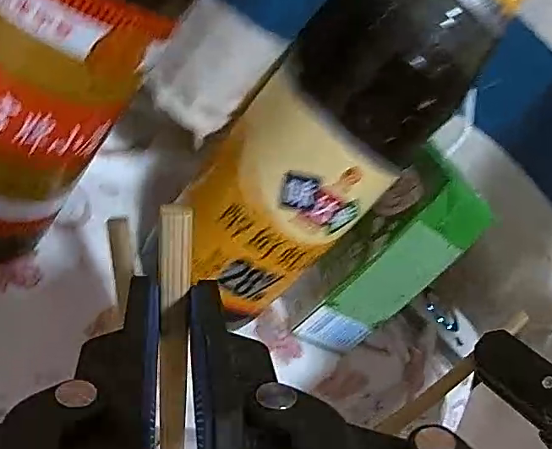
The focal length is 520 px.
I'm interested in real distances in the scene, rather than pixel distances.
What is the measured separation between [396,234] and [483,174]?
0.323 ft

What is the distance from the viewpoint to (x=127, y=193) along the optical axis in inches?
9.38

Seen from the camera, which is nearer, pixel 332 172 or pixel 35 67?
pixel 35 67

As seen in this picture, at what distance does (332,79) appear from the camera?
6.43 inches

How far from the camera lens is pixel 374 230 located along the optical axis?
23.8cm

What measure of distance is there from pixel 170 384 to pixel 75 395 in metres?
0.047

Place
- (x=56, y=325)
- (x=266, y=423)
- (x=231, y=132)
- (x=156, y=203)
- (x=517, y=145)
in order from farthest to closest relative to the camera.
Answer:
1. (x=517, y=145)
2. (x=156, y=203)
3. (x=231, y=132)
4. (x=56, y=325)
5. (x=266, y=423)

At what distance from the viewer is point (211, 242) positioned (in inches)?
7.47

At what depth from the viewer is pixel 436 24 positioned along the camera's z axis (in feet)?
0.489

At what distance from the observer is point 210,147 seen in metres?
0.202

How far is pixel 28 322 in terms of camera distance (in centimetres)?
15.3

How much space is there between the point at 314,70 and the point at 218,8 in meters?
0.039

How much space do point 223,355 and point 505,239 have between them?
218 mm

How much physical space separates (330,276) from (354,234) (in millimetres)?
23

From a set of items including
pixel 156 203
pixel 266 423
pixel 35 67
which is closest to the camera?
pixel 266 423

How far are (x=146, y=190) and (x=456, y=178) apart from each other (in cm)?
14.6

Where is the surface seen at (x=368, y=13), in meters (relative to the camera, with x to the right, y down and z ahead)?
(0.032, -0.066, 0.156)

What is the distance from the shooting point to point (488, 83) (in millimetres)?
260

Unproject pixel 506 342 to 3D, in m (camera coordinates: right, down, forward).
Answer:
(0.098, 0.051, 0.199)

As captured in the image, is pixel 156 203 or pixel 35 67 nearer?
pixel 35 67

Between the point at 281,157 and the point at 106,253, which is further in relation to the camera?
the point at 106,253

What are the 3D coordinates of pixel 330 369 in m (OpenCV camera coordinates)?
(0.030, 0.075, 0.262)

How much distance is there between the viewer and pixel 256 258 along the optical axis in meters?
0.189
